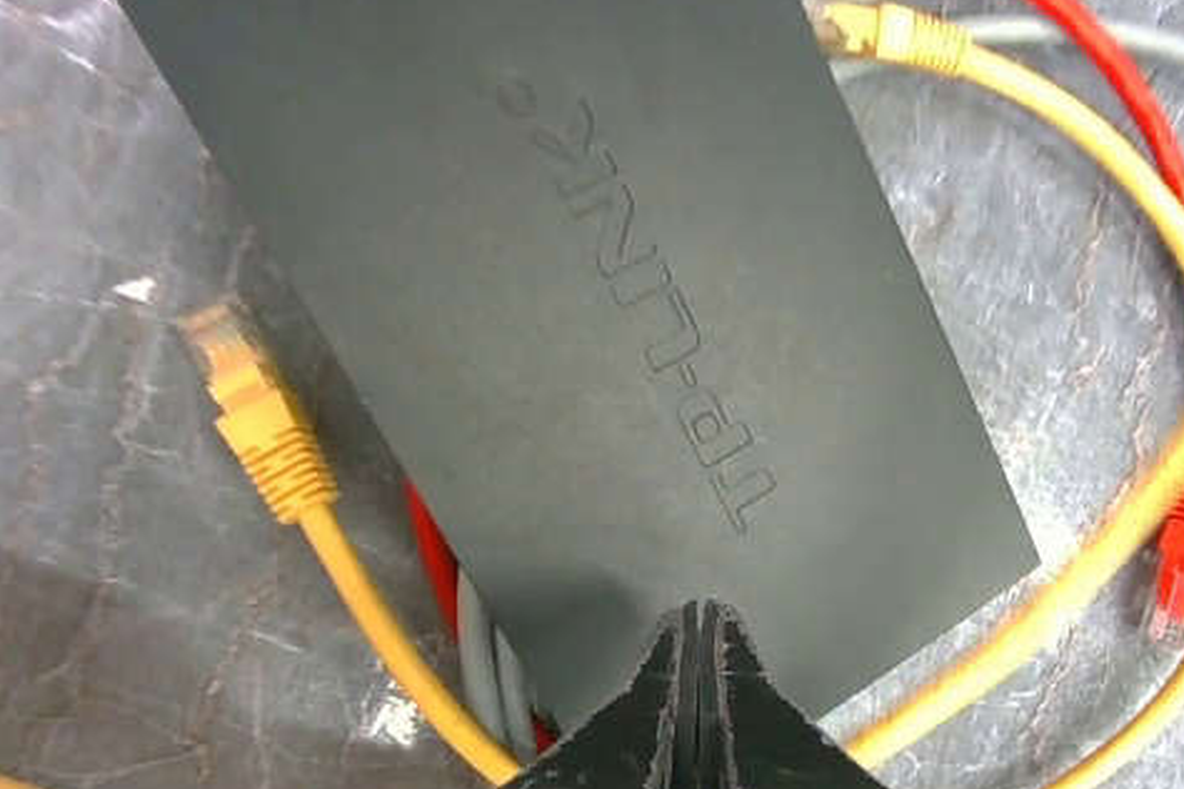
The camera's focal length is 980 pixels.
Question: Ignore everything else; how wide is the yellow plug located at x=266, y=430 in cm? Just the number.
Answer: 1.5

Question: What's the camera's distance to the yellow plug located at x=266, y=430 in cm? Just the number.
Answer: 17.4

